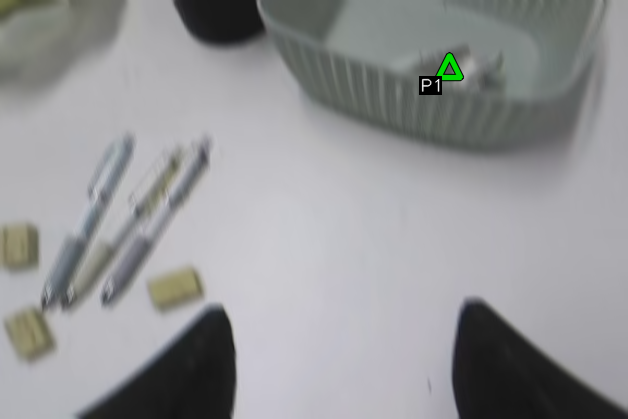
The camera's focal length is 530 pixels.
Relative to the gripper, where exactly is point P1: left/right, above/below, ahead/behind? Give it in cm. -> right: 8.1, up: 2.5, forward: 30.1
